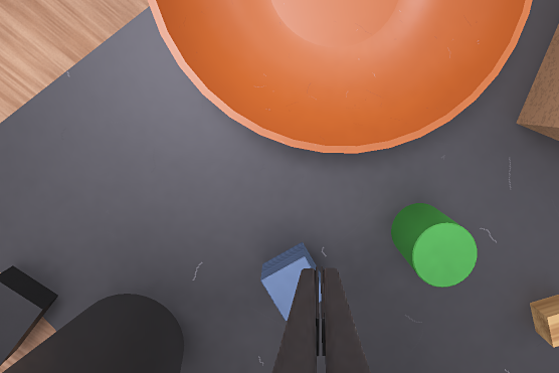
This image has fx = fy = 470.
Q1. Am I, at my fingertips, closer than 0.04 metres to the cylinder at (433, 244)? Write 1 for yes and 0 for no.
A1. 0

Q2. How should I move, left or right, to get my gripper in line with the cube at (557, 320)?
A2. Right.

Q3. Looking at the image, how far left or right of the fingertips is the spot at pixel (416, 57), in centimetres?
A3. Right by 5 centimetres.

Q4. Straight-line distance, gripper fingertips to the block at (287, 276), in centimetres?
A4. 5 centimetres.

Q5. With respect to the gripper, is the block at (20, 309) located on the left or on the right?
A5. Left.

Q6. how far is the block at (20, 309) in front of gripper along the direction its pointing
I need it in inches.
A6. 2 inches.

